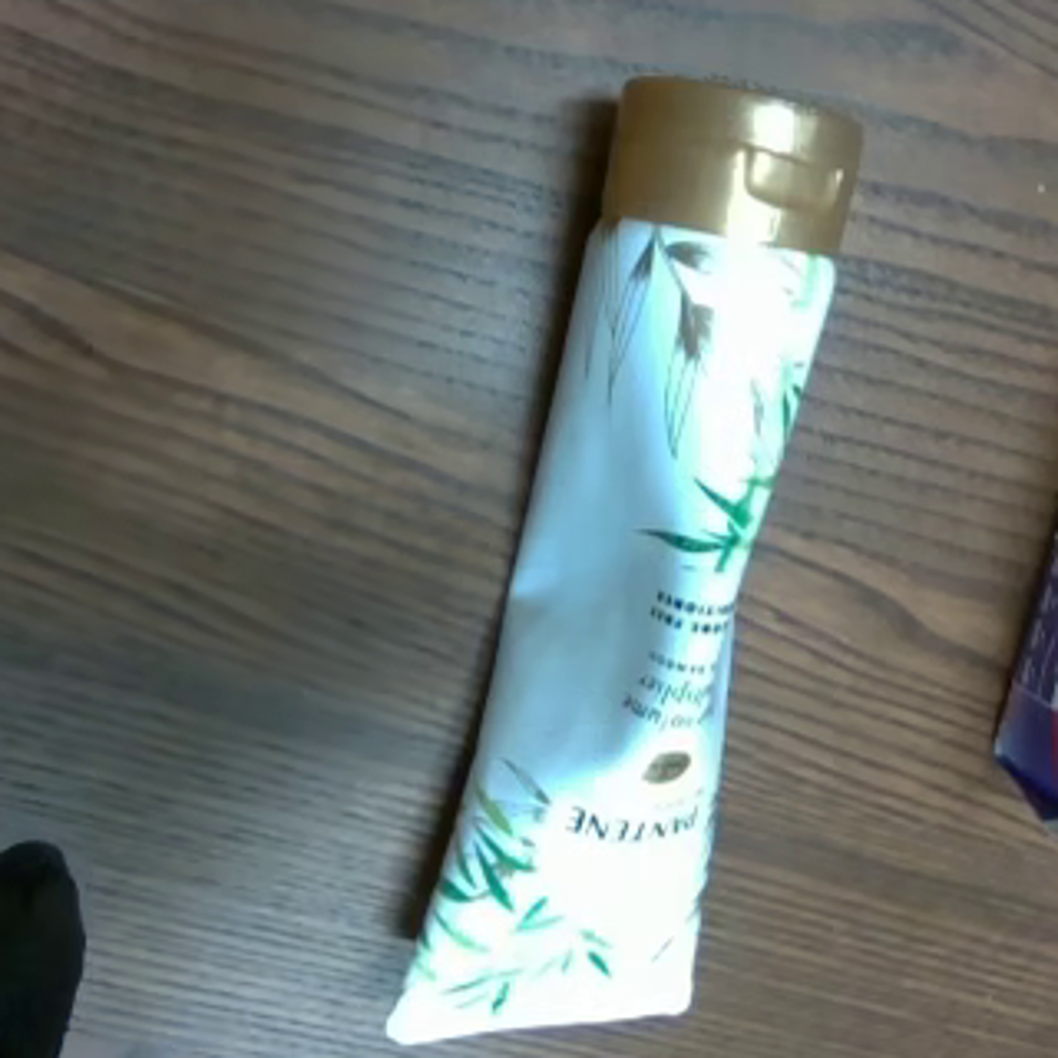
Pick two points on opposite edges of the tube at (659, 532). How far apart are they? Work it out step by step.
Real size ≈ 20.0 cm
Edge pixels: (535, 1025), (770, 98)
Size in pixels = √((770 − 535)² + (1025 − 98)²) = 956 px
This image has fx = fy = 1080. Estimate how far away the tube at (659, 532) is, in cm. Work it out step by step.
Depth = focal length × real size / size in pixels = 1080 × 20.0 / 956 = 22.6 cm
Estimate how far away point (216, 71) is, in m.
0.208
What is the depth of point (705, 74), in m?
0.230
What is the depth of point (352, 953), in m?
0.253
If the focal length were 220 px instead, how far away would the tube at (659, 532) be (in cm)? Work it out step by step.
Depth = focal length × real size / size in pixels = 220 × 20.0 / 956 = 4.6 cm
